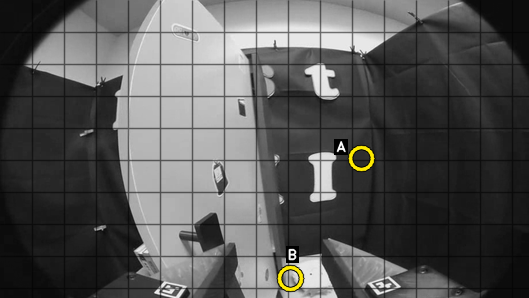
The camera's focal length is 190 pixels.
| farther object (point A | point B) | point A |
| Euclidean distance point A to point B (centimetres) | 80.0 |
